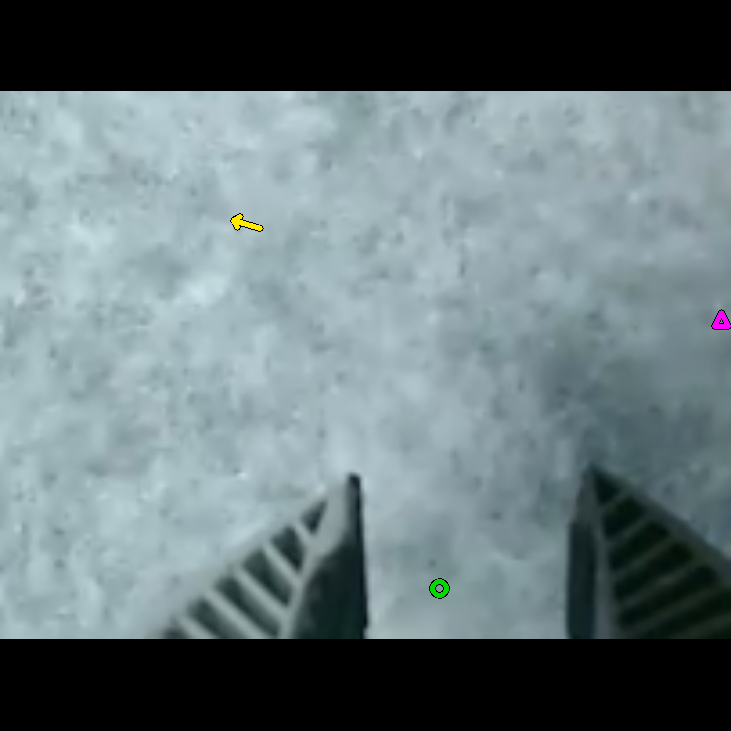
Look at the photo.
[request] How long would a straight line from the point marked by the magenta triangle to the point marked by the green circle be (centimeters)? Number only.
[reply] 4.9
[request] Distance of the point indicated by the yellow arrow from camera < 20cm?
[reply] Yes.
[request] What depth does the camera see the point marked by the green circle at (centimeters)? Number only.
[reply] 15.1
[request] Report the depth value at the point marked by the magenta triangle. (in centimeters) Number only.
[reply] 13.9
